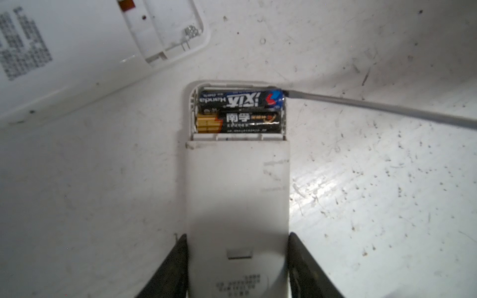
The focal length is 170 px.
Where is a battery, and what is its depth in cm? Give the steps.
Position in the image: (236, 121)
Edges: (196, 121), (281, 121)
Apparent span = 281 − 196 = 85 px
Physical span ≈ 4.4 cm
Distance = focal length × physical span ÷ apparent span = 170 × 4.4 ÷ 85 = 8.8 cm
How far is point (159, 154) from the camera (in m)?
0.095
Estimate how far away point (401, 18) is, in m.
0.102
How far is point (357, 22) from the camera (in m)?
0.100
